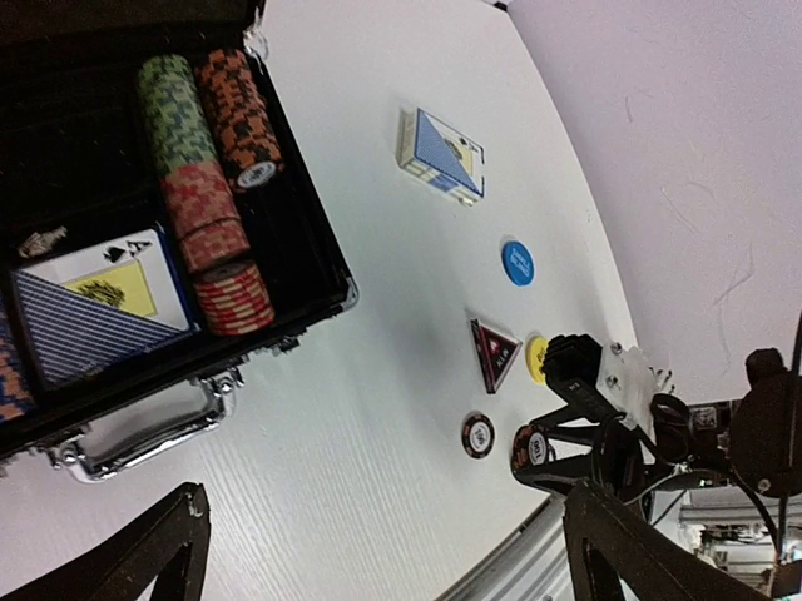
> From the wrist camera, does the case handle show up left or right of the gripper? Answer in a sentence.
For the case handle, it's left.
> Side of the blue round button with respect to the end effector: left or right? Answer in a sentence.
That's right.
> Tell me how far into the scene the blue round button sits, measured from the camera. Answer in a sentence.
That's 44.8 cm.
> Along the direction of approach, how far does the case handle lie ahead of the tips? Tell me briefly.
5.7 cm.
